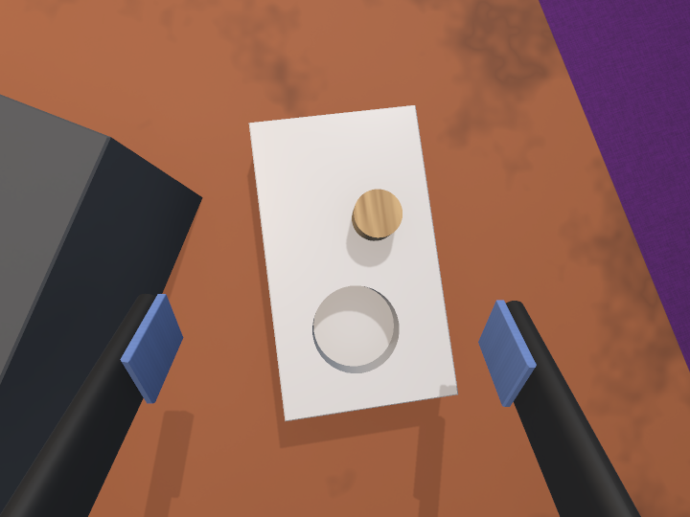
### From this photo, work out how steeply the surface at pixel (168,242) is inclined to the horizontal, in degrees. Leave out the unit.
90

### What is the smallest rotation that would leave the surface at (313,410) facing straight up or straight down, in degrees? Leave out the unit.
1

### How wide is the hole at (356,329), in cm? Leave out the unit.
3

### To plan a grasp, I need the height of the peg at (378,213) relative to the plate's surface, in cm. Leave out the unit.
1

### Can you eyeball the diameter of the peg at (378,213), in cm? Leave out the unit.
2

